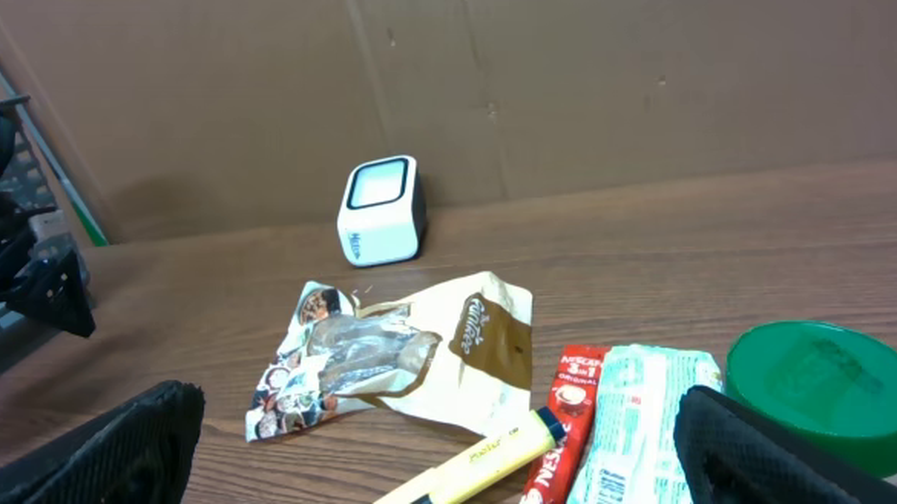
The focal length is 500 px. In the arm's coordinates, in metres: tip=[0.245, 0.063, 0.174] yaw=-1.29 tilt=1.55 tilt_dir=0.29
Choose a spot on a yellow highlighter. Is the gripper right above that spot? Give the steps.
Yellow highlighter: pixel (453, 481)
Where the gripper would land: below the image
Gap right in the image: about -0.036 m
Gap up in the image: about 0.112 m
Image right, in the arm's axes = (cos(yaw), sin(yaw)) = (cos(-1.29), sin(-1.29)) = (0.277, -0.961)
Image up, in the arm's axes = (-sin(yaw), cos(yaw)) = (0.961, 0.277)
Move = gap right * image right + gap up * image up = -0.036 * (0.277, -0.961) + 0.112 * (0.961, 0.277) = (0.098, 0.066) m
Goal = tip + move = (0.245, 0.063) + (0.098, 0.066) = (0.343, 0.129) m
Distance to move = sqrt(0.098^2 + 0.066^2) = 0.118 m
Lined up (within 0.02 m)? 0.118 >= 0.02, so no
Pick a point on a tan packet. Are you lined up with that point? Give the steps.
Tan packet: pixel (422, 356)
Where the gripper would land: below the image
Gap right in the image: about -0.054 m
Gap up in the image: about 0.205 m
Image right, in the arm's axes = (cos(yaw), sin(yaw)) = (cos(-1.29), sin(-1.29)) = (0.277, -0.961)
Image up, in the arm's axes = (-sin(yaw), cos(yaw)) = (0.961, 0.277)
Move = gap right * image right + gap up * image up = -0.054 * (0.277, -0.961) + 0.205 * (0.961, 0.277) = (0.182, 0.109) m
Goal = tip + move = (0.245, 0.063) + (0.182, 0.109) = (0.427, 0.172) m
Distance to move = sqrt(0.182^2 + 0.109^2) = 0.212 m
Lined up (within 0.02 m)? 0.212 >= 0.02, so no
